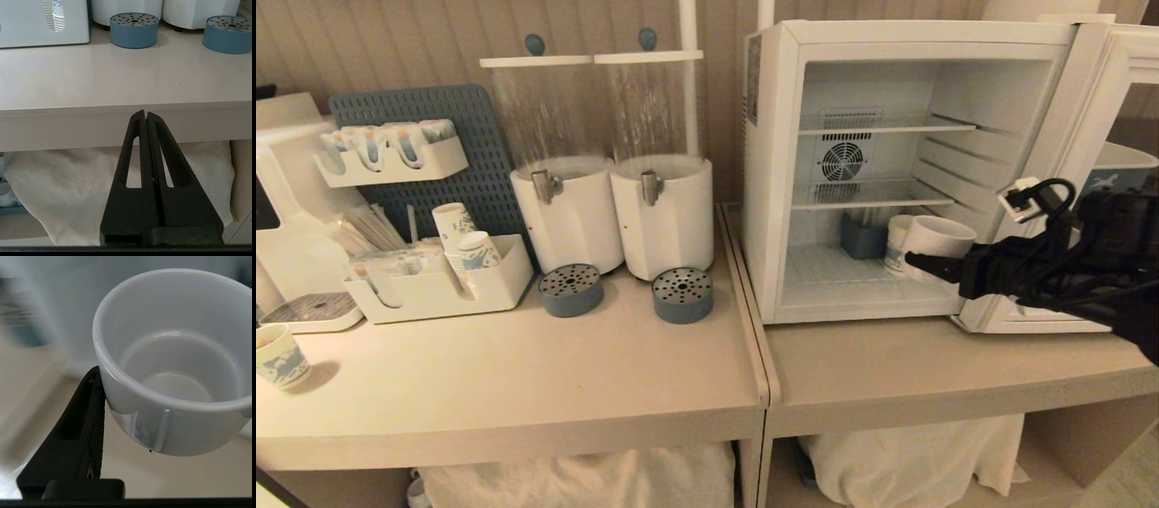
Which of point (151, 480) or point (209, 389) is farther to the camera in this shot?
point (151, 480)

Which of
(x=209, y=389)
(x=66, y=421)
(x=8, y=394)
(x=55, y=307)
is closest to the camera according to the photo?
(x=66, y=421)

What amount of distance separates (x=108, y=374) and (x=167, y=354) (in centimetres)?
6.3

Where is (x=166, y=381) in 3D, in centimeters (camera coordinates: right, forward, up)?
(2.4, 13.3, 0.0)

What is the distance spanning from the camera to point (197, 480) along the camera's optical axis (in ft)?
0.87

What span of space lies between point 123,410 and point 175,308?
0.06 metres

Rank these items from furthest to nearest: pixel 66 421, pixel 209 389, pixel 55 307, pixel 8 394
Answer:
pixel 8 394
pixel 55 307
pixel 209 389
pixel 66 421

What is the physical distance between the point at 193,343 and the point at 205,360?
1.2 centimetres

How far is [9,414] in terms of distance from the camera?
1.233 feet

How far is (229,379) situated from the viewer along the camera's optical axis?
11.7 cm

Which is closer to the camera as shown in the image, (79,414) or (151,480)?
(79,414)

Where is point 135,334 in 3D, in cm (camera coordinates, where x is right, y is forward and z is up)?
(0.5, 12.1, 2.5)

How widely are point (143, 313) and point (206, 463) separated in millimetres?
229

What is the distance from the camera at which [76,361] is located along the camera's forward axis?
32.9 cm

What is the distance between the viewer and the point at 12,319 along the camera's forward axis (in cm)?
44.8

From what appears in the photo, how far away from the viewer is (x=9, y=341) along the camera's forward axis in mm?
488

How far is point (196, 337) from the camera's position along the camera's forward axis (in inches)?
4.94

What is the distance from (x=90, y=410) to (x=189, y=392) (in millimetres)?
61

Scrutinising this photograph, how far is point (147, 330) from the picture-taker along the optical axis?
0.12 metres

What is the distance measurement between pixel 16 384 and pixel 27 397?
0.04 meters

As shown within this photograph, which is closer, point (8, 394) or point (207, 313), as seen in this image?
point (207, 313)

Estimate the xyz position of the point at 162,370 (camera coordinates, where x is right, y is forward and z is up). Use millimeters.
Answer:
(22, 137, 7)

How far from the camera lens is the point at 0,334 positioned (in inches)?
20.10
